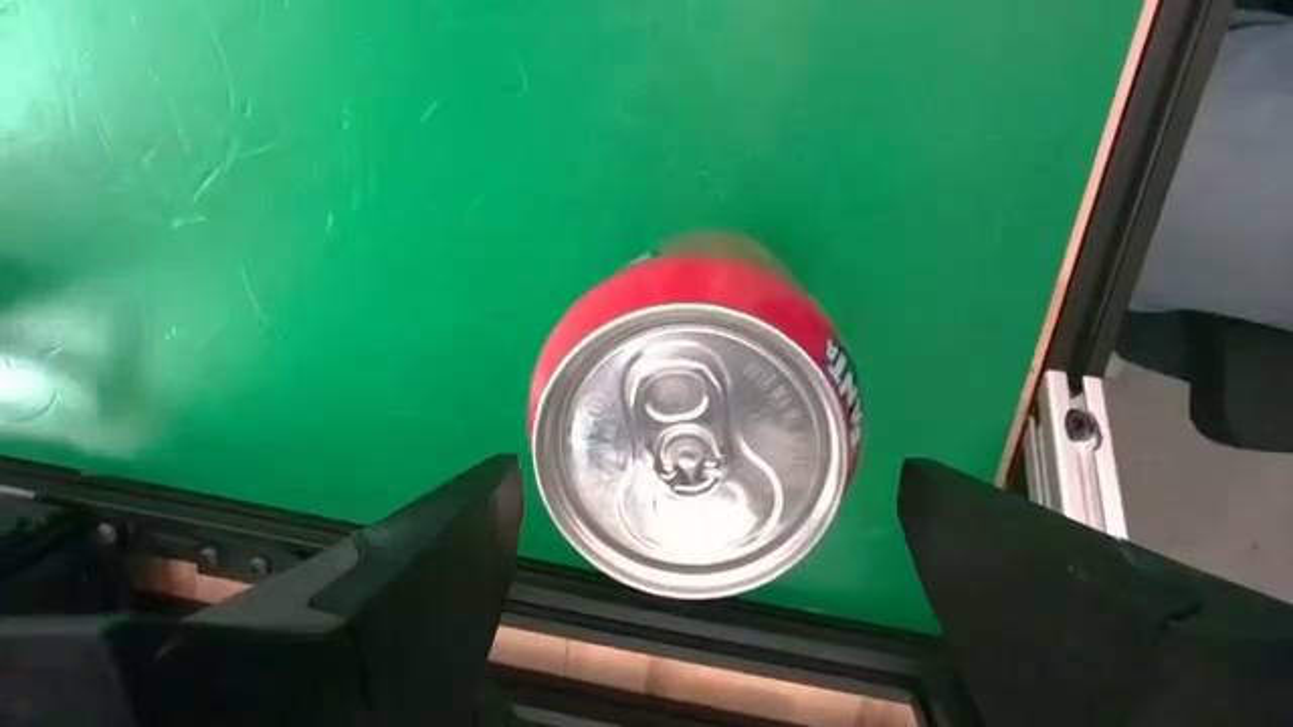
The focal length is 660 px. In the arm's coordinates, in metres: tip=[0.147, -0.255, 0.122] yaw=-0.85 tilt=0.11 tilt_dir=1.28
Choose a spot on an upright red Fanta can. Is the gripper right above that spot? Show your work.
Upright red Fanta can: at (695, 449)
Where the gripper would land: (712, 475)
Gap right in the picture ≈ -0.002 m
Gap up in the picture ≈ 0.005 m
Picture right, in the arm's axes = (cos(yaw), sin(yaw)) = (cos(-0.85), sin(-0.85)) = (0.660, -0.751)
Picture up, in the arm's axes = (-sin(yaw), cos(yaw)) = (0.751, 0.660)
Move = gap right × picture right + gap up × picture up = -0.002 × (0.660, -0.751) + 0.005 × (0.751, 0.660) = (0.002, 0.005) m
Target = tip + move = (0.147, -0.255) + (0.002, 0.005) = (0.149, -0.250) m
Length of the move = √(0.002² + 0.005²) = 0.005 m
Lined up (within 0.02 m)? 0.005 < 0.02, so yes
